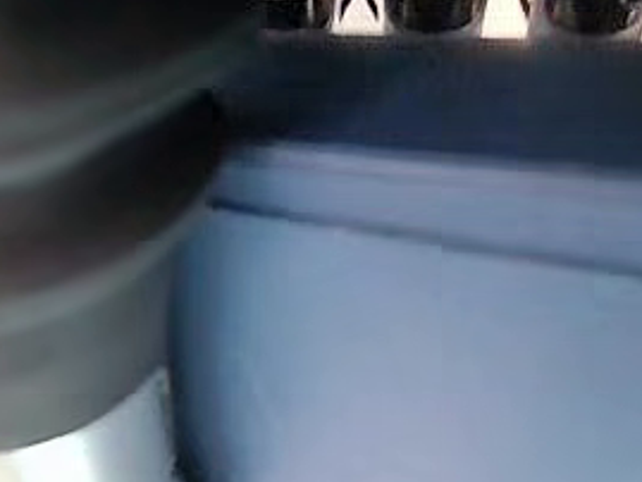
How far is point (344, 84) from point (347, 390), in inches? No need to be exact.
1
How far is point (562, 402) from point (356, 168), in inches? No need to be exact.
1
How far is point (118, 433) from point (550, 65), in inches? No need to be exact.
2
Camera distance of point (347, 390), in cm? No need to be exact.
7
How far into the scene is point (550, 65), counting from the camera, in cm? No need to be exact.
8
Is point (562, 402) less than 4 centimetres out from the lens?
No.
